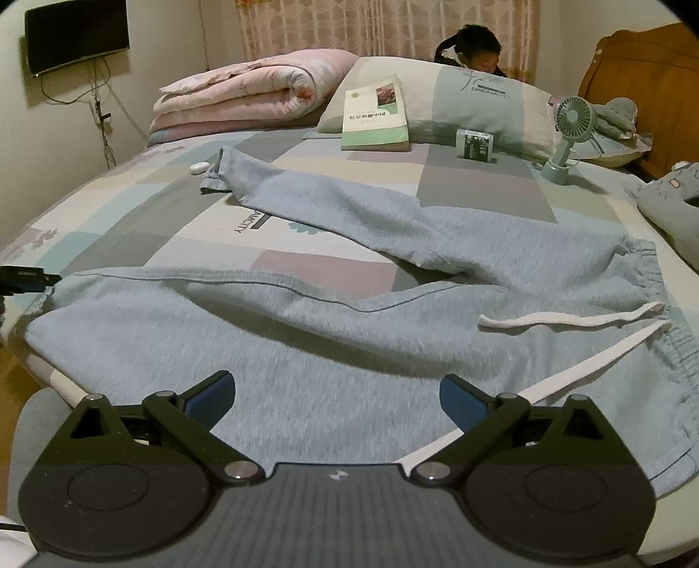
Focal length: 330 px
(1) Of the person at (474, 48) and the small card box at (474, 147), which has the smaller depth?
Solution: the small card box
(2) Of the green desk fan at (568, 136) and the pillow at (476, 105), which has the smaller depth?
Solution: the green desk fan
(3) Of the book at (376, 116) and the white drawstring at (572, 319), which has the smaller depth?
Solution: the white drawstring
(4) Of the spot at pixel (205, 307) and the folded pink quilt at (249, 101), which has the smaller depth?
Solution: the spot at pixel (205, 307)
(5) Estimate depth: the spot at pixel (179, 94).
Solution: approx. 104.6 centimetres
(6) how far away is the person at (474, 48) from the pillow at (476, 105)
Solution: approx. 67.1 centimetres
